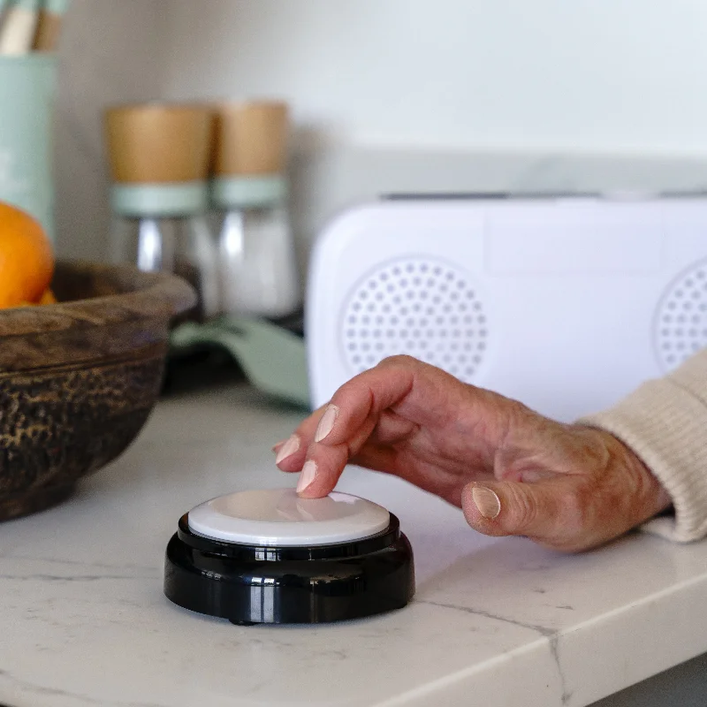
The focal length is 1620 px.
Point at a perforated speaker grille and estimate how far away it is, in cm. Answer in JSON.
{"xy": [416, 317], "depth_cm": 81.9}
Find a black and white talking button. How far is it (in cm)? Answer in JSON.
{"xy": [288, 558], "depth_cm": 56.8}
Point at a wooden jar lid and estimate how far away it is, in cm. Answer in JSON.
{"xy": [159, 142], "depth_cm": 100.1}
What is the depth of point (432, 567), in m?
0.631
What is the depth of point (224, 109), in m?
1.057
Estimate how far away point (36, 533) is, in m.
0.675
